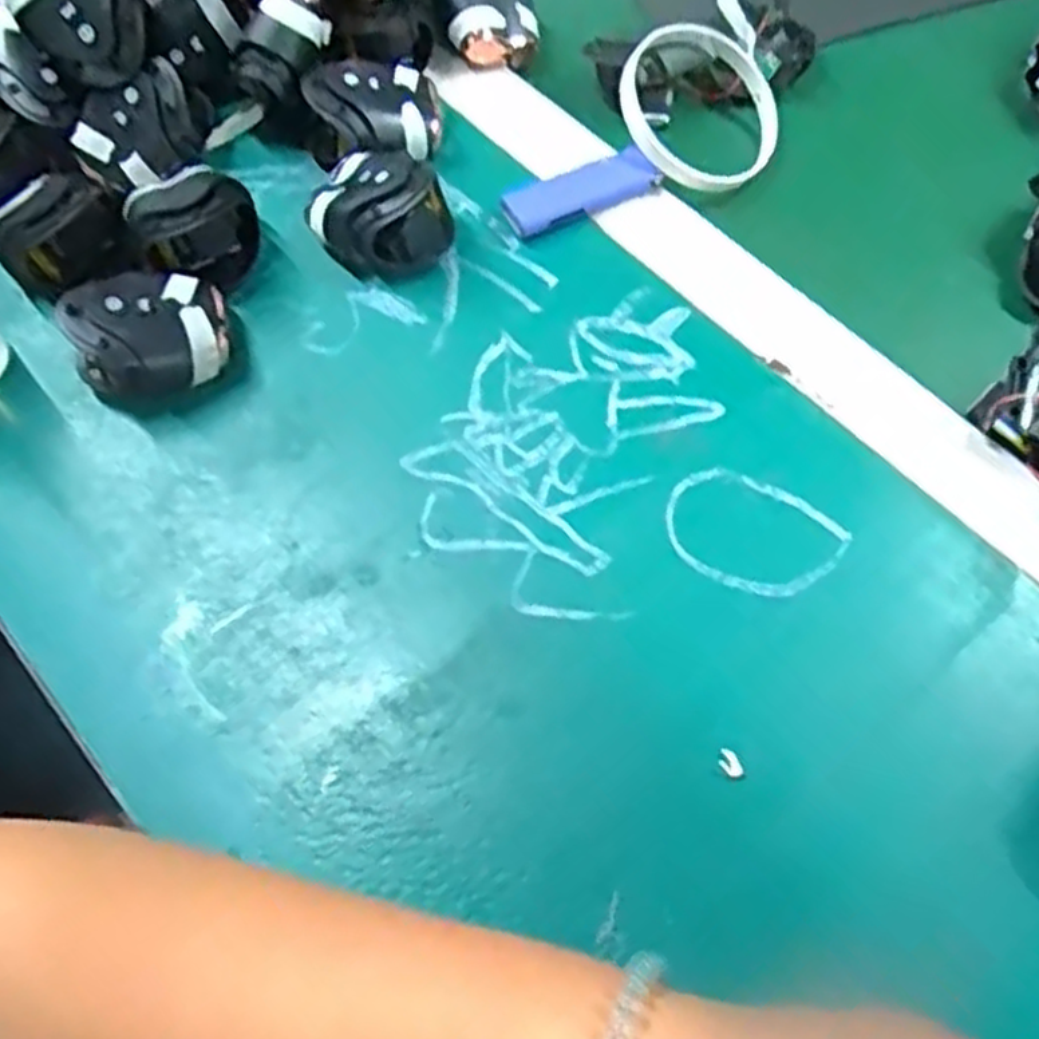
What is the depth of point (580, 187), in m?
0.46
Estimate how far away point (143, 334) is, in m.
0.39
